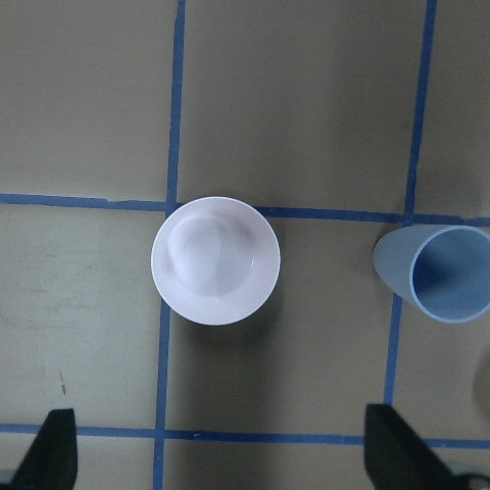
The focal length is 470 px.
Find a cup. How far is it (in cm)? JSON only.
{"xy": [446, 270], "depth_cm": 44.2}
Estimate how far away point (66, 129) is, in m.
0.462
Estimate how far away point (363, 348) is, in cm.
49.4
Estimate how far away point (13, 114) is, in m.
0.459
